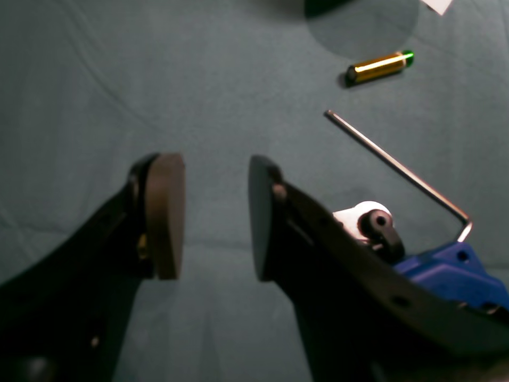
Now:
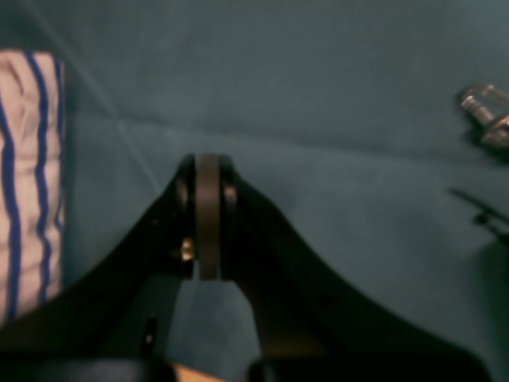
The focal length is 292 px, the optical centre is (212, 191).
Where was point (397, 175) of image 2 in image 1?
[253, 263]
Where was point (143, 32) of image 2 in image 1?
[41, 152]
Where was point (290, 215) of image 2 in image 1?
[177, 304]
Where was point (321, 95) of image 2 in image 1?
[193, 205]
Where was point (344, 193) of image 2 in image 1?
[217, 281]
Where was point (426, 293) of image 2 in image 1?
[283, 354]
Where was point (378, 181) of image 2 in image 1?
[240, 269]
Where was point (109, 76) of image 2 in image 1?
[7, 190]
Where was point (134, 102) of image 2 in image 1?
[32, 213]
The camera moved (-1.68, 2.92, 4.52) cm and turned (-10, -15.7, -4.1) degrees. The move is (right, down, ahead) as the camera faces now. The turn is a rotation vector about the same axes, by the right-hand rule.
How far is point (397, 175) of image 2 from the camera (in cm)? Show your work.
In image 1: (253, 263)
Lens distortion: small
Without the rotation = (253, 263) rotated by (10, 15.7, 4.1) degrees = (334, 220)
Parallax in x = 334 - 397 = -63 px
Pixels from centre = 334 - 212 = 122 px
Depth = (focal length · move right - pixels from centre · move ahead) / parallax = (292 · (-1.68) - 122 · 4.52) / (-63) = (-490.56 - 551.44) / (-63) = -1042 / (-63) = 16.5 cm
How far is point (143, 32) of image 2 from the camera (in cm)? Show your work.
In image 1: (41, 152)
Lens distortion: small
Without the rotation = (41, 152) rotated by (10, 15.7, 4.1) degrees = (136, 97)
Parallax in y = 97 - 32 = 65 px
Pixels from centre = 97 - 191 = -94 px
Depth = (focal length · move down - pixels from centre · move ahead) / parallax = (292 · 2.92 - (-94) · 4.52) / 65 = (852.64 - (-424.88)) / 65 = 1277.52 / 65 = 19.7 cm
